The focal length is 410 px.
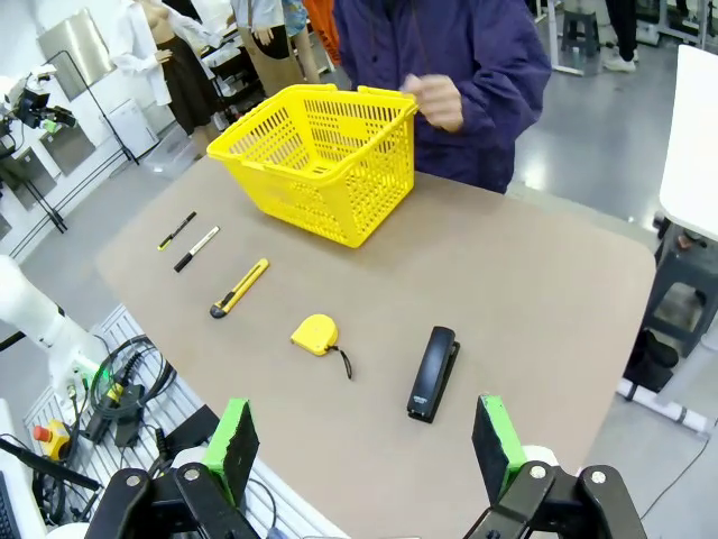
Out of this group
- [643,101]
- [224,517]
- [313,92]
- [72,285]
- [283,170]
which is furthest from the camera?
[72,285]

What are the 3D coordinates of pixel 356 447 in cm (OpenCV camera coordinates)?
(-0.4, 21.4, 49.3)

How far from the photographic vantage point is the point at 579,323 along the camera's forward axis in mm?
513

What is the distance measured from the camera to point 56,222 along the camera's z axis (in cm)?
317.2

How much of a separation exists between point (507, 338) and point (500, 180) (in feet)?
1.62

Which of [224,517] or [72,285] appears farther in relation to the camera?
[72,285]

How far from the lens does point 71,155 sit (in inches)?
128.78

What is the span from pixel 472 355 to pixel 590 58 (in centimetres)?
366.8

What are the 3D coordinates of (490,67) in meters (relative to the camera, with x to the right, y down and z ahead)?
(0.229, -0.368, 0.617)

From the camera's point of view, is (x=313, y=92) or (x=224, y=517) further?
(x=313, y=92)

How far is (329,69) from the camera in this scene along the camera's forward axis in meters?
3.49

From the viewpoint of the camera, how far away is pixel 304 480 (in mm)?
480

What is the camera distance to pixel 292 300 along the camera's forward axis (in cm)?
68.3

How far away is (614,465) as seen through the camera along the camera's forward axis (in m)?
1.09

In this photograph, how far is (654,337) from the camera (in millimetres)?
1250

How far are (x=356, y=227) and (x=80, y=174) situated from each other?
4.12 metres

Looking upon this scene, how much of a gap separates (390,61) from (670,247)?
1.09 m

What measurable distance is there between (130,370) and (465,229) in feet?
2.68

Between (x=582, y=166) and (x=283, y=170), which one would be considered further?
(x=582, y=166)

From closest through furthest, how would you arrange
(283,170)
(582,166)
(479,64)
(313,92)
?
1. (283,170)
2. (479,64)
3. (313,92)
4. (582,166)

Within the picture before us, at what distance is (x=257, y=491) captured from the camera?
624 millimetres

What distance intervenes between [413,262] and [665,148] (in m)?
2.39

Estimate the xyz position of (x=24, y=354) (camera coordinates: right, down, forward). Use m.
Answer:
(-2.508, 0.555, 2.270)
